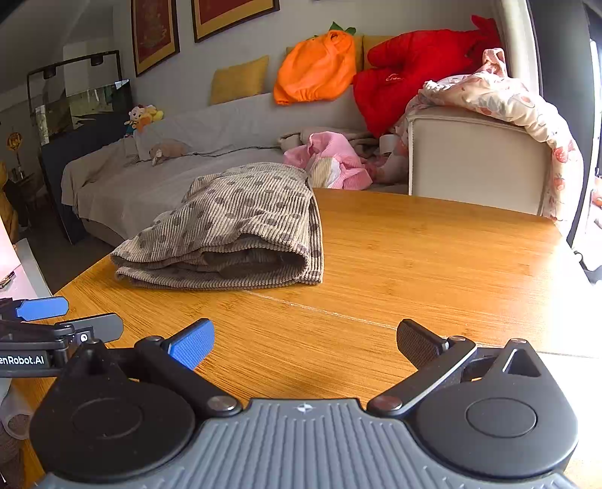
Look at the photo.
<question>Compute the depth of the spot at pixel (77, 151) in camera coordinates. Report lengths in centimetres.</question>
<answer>155.5</answer>
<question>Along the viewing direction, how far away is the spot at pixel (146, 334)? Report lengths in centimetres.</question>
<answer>20.0</answer>
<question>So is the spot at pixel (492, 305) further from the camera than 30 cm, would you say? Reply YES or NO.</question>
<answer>NO</answer>
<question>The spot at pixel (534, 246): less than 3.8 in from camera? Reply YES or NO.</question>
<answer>NO</answer>
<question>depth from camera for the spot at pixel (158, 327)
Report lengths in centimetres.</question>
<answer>20.7</answer>
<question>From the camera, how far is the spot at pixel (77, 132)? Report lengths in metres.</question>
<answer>1.538</answer>
